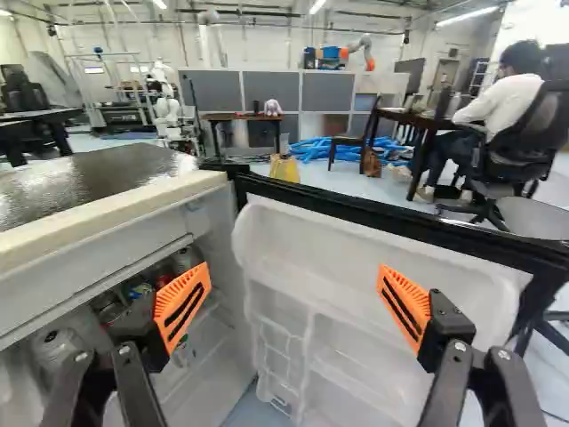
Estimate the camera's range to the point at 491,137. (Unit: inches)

53.6 in

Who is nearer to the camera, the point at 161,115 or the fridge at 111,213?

the fridge at 111,213

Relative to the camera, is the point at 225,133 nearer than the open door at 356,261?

no

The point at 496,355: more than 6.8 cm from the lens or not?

yes

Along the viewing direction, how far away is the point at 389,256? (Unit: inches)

11.9 in

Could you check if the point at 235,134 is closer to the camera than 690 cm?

yes

